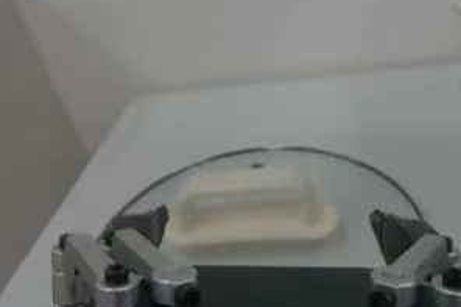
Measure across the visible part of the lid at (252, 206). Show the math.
Physical size ≈ 27.1 cm
Edges: (125, 206), (416, 206)
Apparent size = 416 − 125 = 291 px
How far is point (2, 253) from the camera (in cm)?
94.7
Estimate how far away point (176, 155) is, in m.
0.576
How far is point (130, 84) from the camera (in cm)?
75.7
